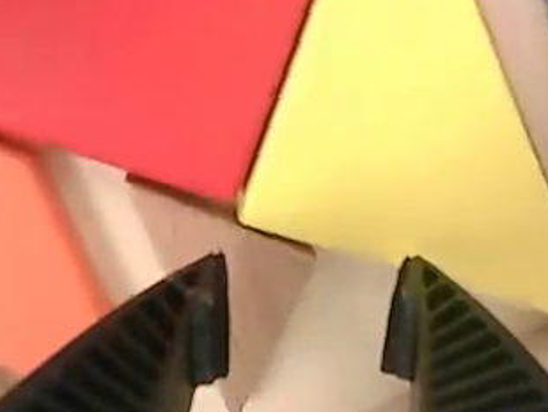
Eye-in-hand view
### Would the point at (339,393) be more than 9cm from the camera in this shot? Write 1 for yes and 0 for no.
1

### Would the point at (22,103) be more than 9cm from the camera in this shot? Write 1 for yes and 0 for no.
1

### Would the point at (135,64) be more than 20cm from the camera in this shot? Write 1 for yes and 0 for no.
0

